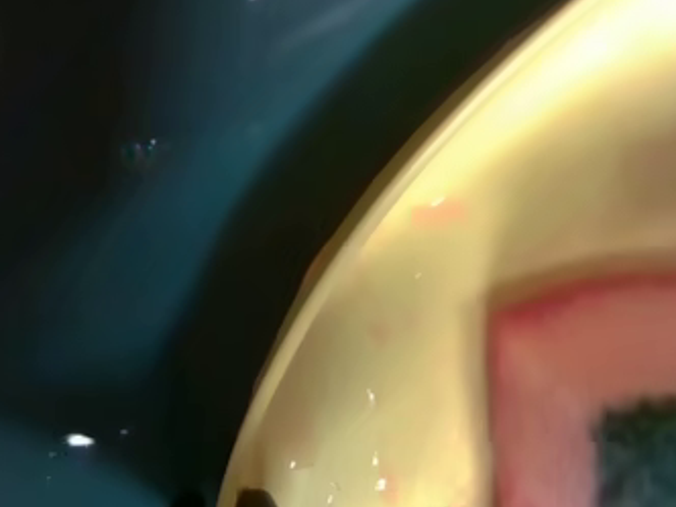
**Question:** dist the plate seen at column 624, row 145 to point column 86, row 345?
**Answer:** 7.3 centimeters

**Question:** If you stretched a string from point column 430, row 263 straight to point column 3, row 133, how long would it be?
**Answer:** 5.5 centimeters

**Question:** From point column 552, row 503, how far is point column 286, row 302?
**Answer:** 4.9 centimeters

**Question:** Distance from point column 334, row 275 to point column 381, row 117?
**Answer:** 2.0 centimeters

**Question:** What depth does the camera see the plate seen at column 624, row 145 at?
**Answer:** 9.1 centimeters

